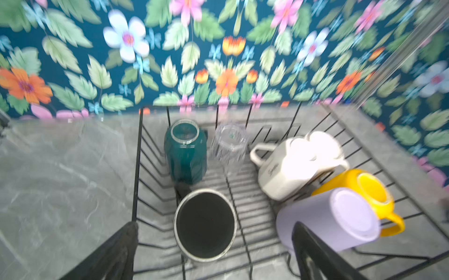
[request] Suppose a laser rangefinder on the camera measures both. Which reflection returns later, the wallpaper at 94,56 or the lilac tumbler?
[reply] the wallpaper
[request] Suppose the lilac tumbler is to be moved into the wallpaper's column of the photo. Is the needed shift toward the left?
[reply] yes
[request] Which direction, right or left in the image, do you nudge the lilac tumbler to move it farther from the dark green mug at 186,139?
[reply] right
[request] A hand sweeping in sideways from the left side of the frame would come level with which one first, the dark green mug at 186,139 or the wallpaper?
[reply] the wallpaper
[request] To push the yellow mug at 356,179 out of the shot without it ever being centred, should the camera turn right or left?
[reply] left
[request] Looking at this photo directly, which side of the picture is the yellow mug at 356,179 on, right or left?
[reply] right
